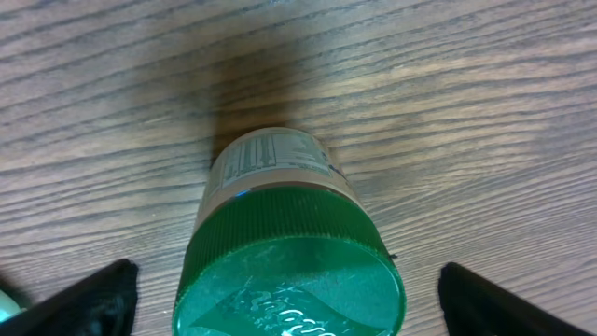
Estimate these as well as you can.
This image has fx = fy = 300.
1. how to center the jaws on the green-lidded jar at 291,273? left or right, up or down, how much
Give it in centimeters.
Left: 0.1 cm / up: 1.6 cm.
